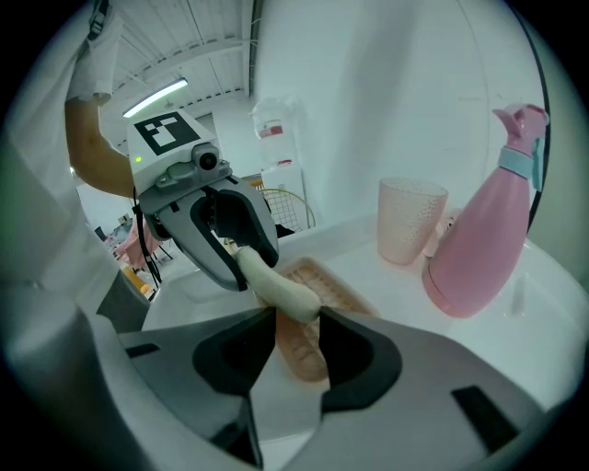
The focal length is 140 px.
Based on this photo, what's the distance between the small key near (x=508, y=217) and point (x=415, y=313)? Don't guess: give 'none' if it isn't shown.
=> none
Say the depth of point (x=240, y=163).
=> 342.6cm
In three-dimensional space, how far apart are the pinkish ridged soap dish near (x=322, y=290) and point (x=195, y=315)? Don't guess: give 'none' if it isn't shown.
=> 16.0cm
